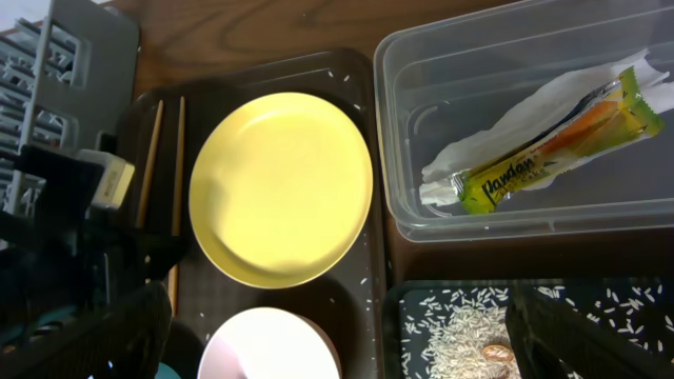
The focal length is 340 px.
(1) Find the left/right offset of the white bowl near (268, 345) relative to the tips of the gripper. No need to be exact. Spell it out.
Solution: left: six centimetres
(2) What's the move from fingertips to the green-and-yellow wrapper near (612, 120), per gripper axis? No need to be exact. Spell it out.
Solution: right: eighteen centimetres, up: two centimetres, forward: fifteen centimetres
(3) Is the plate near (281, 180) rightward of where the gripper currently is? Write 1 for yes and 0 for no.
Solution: 0
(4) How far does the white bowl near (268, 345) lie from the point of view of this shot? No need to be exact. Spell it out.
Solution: thirty-one centimetres
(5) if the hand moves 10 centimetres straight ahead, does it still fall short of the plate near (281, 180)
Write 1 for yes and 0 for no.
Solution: 1
